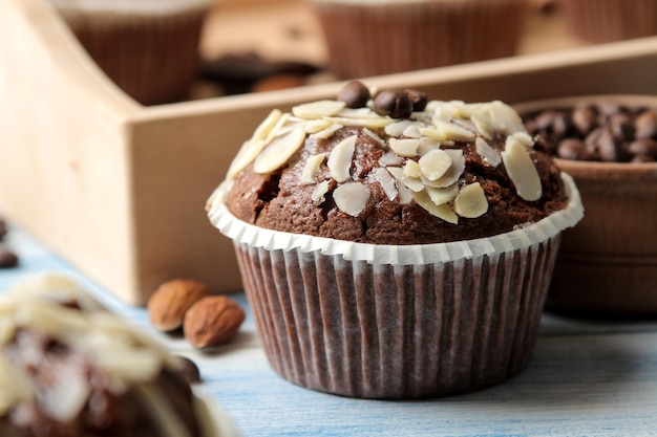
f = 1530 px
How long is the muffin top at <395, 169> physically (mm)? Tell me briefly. It's 65 mm long.
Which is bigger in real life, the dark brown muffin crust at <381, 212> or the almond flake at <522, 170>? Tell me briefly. The dark brown muffin crust, in real size.
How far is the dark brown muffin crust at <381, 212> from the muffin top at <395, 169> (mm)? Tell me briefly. 9 mm or so.
